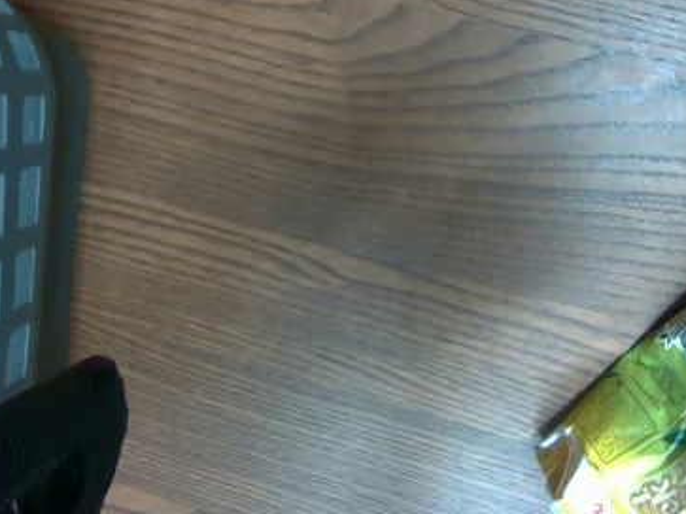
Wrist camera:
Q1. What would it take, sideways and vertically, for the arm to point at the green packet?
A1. 9.2 cm right and 14.4 cm down

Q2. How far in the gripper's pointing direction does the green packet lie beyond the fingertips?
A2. 10.9 cm

